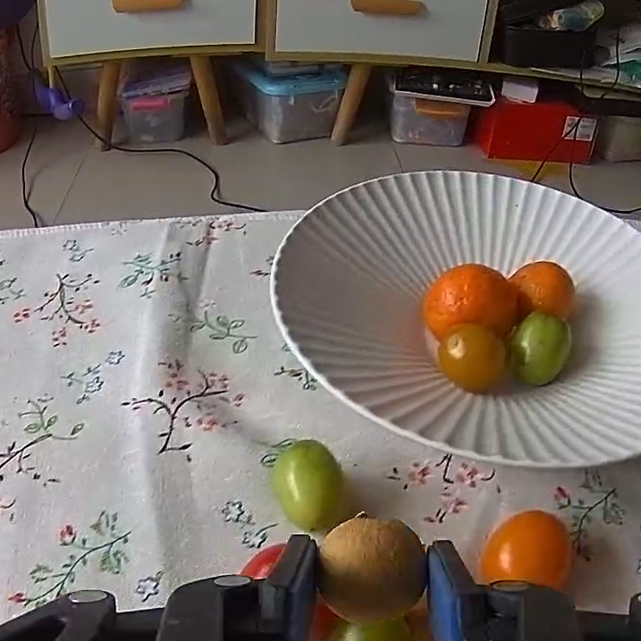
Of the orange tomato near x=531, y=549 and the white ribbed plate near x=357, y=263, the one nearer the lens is the orange tomato.
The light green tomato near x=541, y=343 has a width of 2.8 centimetres.
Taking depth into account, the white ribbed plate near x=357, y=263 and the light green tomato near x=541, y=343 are 9.8 centimetres apart.
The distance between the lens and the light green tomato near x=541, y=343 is 28.7 centimetres.
